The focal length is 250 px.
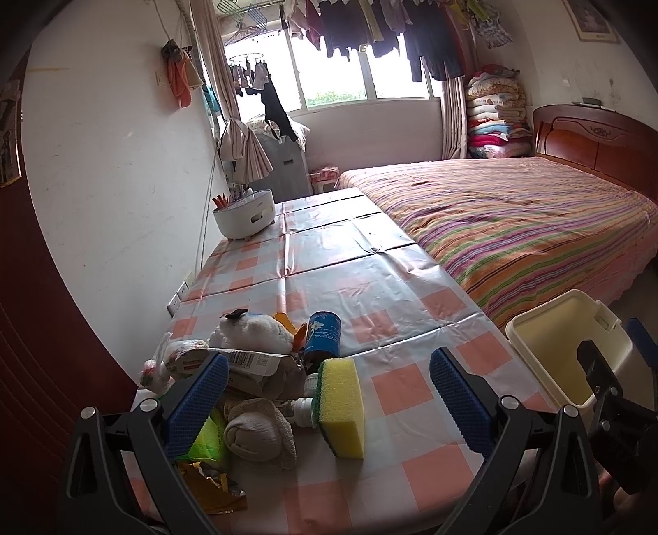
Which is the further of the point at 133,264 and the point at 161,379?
the point at 133,264

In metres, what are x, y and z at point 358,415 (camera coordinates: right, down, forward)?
(0.023, 0.105, 0.173)

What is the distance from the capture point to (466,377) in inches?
3.24

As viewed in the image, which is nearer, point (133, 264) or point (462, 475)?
point (462, 475)

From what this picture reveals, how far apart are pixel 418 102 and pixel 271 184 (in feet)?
6.463

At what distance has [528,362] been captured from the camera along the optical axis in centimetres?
21.7

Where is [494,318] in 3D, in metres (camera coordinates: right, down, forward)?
(0.308, 0.074, 0.393)

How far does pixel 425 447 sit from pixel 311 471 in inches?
4.38

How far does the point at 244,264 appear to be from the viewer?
24.49 inches

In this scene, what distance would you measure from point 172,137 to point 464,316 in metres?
1.289

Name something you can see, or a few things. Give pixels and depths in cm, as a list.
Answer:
- white plush toy (253, 329): 27.0 cm
- blue can (323, 336): 29.5 cm
- white utensil holder (244, 216): 74.1 cm
- checked table (370, 288): 43.1 cm
- balled sock (258, 431): 19.3 cm
- yellow sponge (342, 405): 16.1 cm

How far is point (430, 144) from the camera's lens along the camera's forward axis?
2505mm

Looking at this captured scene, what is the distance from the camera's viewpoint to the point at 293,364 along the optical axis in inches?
10.42

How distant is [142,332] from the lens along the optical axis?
58.1 cm

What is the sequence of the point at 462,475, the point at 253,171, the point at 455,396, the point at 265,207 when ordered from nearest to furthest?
the point at 455,396, the point at 462,475, the point at 265,207, the point at 253,171

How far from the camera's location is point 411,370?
27.2 centimetres

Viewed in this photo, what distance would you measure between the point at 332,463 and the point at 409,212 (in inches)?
26.95

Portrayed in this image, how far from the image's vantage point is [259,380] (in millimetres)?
238
